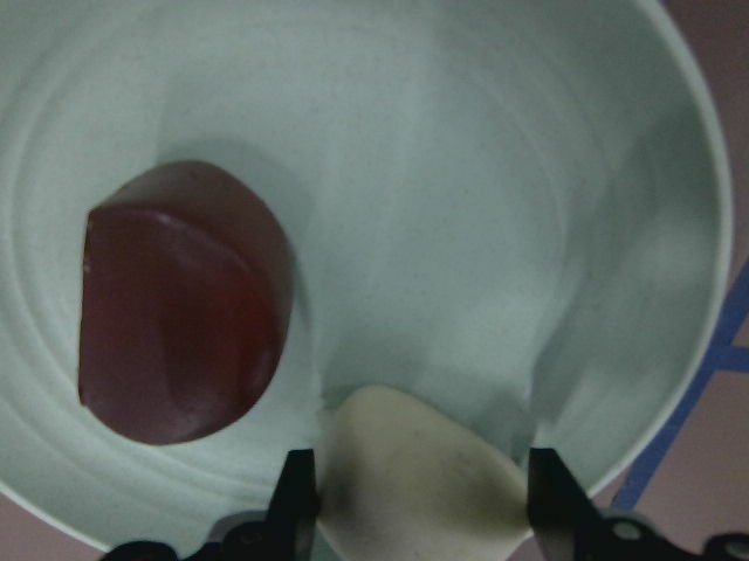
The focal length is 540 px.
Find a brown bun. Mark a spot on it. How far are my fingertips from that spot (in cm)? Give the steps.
Where the fingertips would meet: pixel (419, 476), depth ≈ 16.0 cm
Brown bun: pixel (177, 317), depth ≈ 10.8 cm
Forward = object depth − fingertip depth = 10.8 − 16.0 = -5.2 cm
Right of the fingertips ≈ -5.2 cm
Down from the fingertips ≈ -5.1 cm
Distance = √(forward² + right² + down²) = √((-5.2)² + (-5.2)² + (-5.1)²) = 8.9 cm
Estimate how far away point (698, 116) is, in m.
0.11
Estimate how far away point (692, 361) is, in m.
0.14
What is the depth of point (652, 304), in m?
0.14
